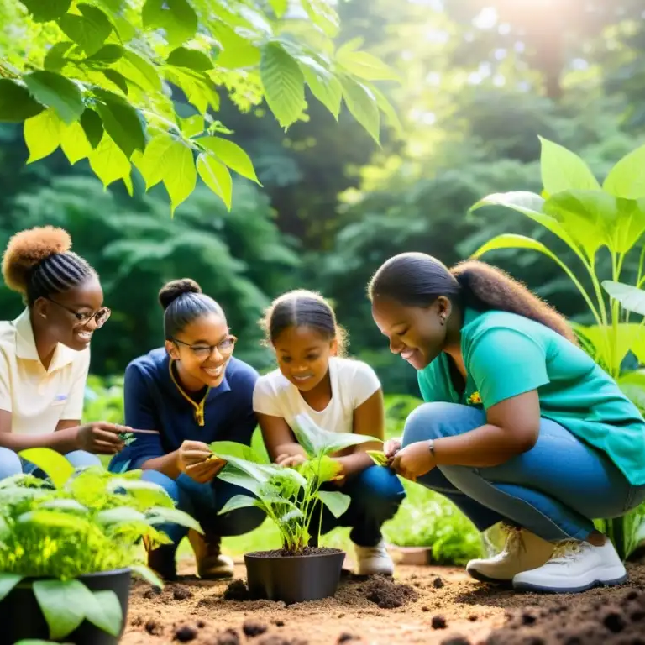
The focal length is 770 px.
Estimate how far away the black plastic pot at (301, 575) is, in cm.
202.5
